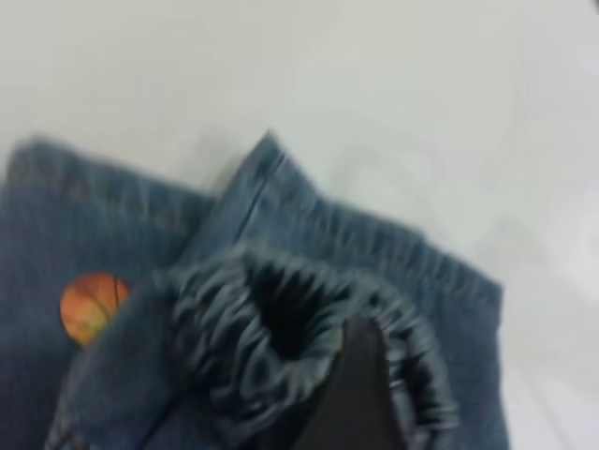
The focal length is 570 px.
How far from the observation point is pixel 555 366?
1.155 feet

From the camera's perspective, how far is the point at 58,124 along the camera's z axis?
232 mm

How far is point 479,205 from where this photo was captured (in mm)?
363

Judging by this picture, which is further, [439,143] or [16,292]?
[439,143]

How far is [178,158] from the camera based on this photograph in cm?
25.7

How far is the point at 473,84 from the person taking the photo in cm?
39.6

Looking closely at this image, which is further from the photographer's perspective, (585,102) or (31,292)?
(585,102)

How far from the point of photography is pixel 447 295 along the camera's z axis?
285 mm

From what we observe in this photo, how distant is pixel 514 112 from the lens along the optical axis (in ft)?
1.356

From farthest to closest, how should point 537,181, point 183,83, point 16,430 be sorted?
point 537,181
point 183,83
point 16,430

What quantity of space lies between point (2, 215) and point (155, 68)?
0.322ft

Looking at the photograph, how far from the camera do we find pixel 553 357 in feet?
1.163

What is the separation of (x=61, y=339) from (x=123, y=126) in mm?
95

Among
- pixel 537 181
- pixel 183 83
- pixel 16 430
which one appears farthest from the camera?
pixel 537 181

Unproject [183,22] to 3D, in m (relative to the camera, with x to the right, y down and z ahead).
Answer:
(-0.058, -0.099, 0.276)

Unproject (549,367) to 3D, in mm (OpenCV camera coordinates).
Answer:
(147, 82, 349)

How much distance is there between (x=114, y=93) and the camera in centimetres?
24.9

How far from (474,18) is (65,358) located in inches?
14.11

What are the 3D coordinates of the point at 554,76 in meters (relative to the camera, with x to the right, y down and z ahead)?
(0.197, -0.123, 0.458)

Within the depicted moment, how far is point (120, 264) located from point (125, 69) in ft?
0.303

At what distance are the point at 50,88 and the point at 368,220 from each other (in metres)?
0.149

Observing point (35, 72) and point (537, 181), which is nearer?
point (35, 72)

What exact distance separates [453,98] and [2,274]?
290 millimetres
